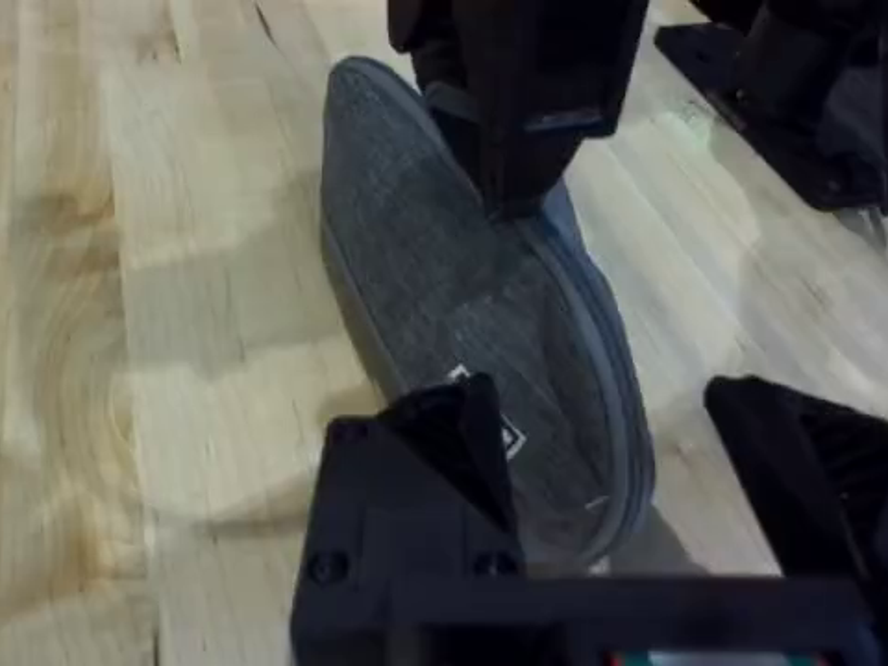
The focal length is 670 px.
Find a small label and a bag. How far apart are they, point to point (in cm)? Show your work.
Small label: pixel (518, 435), depth ≈ 22.5 cm
Bag: pixel (474, 295), depth ≈ 24.0 cm
Difference in the image plane ≈ 5.0 cm
Depth difference = 24.0 − 22.5 = 1.5 cm
Total distance = √(difference in the image plane² + depth difference²) = √(5.0² + 1.5²) = 5.2 cm
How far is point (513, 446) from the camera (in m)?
0.226
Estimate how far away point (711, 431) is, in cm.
29.4
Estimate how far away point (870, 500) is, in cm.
12.6
